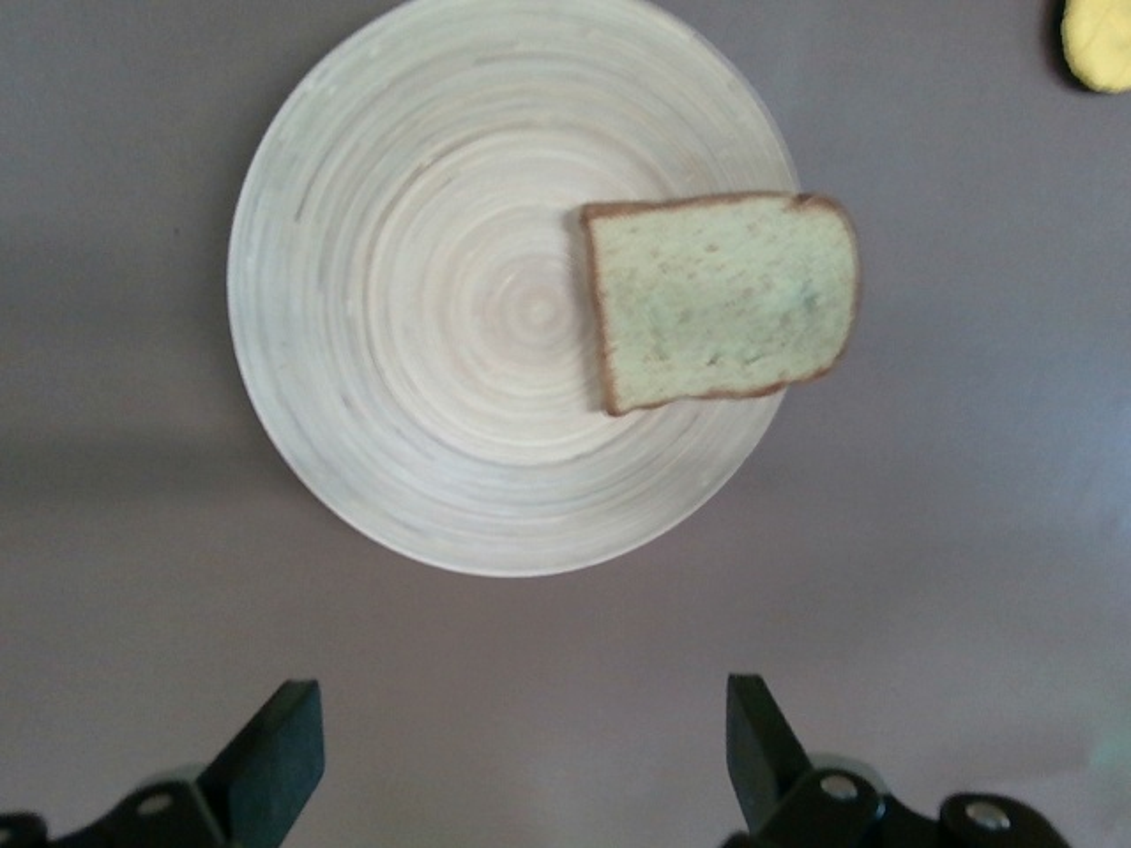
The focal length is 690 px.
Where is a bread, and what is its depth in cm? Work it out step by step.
Location: (725, 292)
Endpoints: (596, 310), (857, 277)
Apparent size = sqrt((857 - 596)^2 + (310 - 277)^2) = 263 px
Physical size ≈ 14.1 cm
Distance from the camera = focal length * physical size / apparent size = 690 * 14.1 / 263 = 37.0 cm
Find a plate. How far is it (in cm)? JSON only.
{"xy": [410, 308], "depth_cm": 35.8}
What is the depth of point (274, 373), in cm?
32.9
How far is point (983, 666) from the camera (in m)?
0.613
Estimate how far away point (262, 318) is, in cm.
31.9
